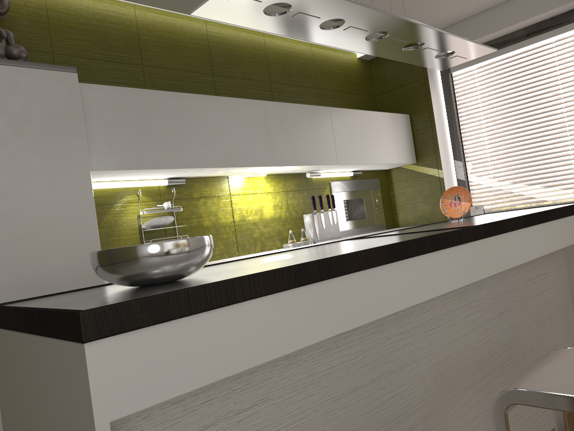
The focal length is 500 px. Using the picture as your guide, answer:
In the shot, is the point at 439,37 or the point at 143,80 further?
the point at 143,80

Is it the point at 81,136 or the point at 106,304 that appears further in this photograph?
the point at 81,136

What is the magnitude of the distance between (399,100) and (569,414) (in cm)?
278

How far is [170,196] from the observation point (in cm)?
304

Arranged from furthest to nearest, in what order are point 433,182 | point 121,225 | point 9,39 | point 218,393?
point 433,182 → point 121,225 → point 9,39 → point 218,393

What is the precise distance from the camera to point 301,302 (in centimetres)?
119

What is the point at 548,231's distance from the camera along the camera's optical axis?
2.31 metres

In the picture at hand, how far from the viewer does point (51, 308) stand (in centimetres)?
97

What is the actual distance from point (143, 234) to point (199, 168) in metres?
0.51

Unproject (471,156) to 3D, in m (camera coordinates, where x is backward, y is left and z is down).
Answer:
(-4.22, -1.56, -0.50)

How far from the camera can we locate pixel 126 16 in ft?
9.79

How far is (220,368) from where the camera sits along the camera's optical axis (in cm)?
101

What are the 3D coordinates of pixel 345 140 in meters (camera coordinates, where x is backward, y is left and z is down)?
(-3.72, -0.43, -0.56)

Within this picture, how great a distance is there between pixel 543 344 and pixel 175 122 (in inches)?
90.6

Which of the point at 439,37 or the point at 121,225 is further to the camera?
the point at 121,225

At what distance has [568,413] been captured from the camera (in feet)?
8.93

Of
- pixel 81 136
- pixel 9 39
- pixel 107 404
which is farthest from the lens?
pixel 9 39

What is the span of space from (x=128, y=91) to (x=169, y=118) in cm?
26

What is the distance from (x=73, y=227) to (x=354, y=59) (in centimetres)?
314

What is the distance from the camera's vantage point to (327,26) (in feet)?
12.1

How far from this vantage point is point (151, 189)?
2.96 metres

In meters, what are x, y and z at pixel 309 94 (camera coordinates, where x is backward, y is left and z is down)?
(-4.02, -0.18, -0.98)

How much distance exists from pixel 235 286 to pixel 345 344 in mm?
652
